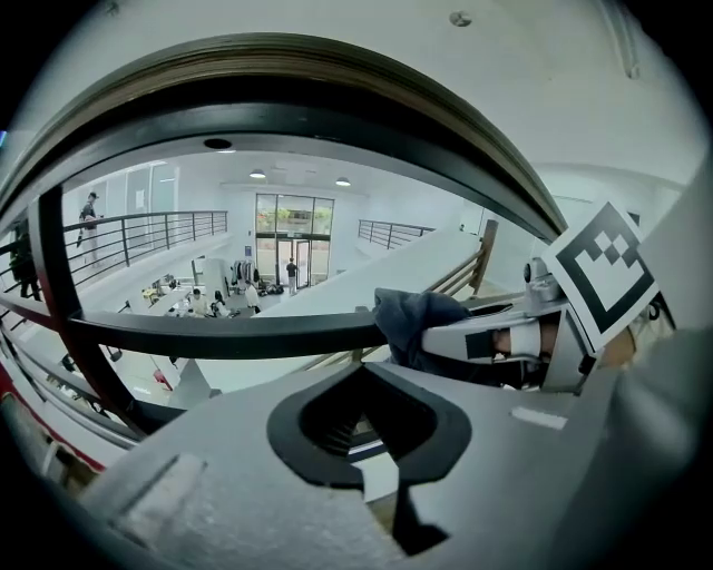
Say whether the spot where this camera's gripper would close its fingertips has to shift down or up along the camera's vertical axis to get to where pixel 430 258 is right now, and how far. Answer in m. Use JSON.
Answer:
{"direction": "up", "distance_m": 0.309}

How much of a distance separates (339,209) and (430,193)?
4684 millimetres

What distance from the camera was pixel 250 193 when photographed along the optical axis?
19.067 ft

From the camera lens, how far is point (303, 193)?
6721 millimetres

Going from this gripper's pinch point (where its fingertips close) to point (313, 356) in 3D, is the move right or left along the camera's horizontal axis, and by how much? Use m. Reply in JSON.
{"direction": "left", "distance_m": 0.570}

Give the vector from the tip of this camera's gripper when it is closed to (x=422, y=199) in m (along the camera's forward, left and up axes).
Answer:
(3.773, -1.644, 2.064)

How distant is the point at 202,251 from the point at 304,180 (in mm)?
3934

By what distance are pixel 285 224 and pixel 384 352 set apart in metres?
6.892

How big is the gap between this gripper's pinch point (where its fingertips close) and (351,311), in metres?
1.860

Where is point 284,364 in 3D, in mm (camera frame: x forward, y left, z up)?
(1890, 928, -1095)

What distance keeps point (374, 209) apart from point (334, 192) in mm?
2136

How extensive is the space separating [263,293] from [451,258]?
7.275 meters

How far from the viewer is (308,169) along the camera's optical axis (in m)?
4.871

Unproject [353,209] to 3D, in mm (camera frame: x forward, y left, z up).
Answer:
(7484, 193, 3217)

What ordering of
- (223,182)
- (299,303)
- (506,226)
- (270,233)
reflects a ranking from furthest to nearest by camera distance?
1. (270,233)
2. (223,182)
3. (506,226)
4. (299,303)

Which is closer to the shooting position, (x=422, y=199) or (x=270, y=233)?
(x=422, y=199)

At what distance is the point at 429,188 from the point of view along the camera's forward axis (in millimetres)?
3595

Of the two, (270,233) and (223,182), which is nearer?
(223,182)

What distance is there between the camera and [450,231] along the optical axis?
6.666 ft

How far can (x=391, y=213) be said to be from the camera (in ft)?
17.395

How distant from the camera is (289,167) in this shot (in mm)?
4633

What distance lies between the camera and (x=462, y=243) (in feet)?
7.047

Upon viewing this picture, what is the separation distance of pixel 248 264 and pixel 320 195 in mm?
4357

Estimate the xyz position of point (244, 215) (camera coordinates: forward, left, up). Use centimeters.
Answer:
(602.3, 476.3, 266.5)

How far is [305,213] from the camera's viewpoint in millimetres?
7093

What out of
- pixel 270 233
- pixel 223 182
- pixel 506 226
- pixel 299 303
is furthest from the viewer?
pixel 270 233

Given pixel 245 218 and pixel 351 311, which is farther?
pixel 245 218
